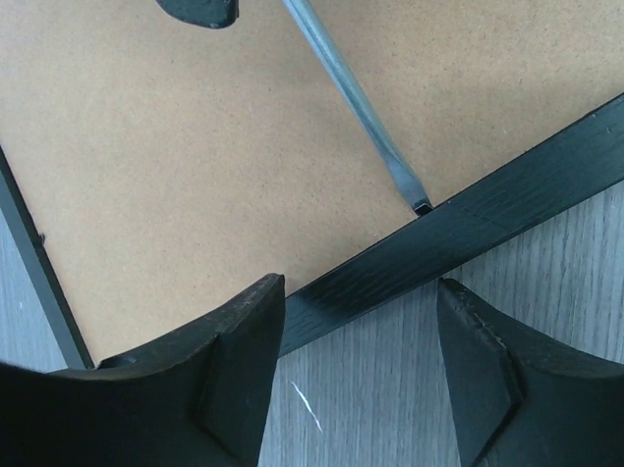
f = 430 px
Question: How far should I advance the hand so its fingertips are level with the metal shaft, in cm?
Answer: 1.4 centimeters

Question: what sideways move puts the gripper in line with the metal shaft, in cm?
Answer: right: 2.0 centimeters

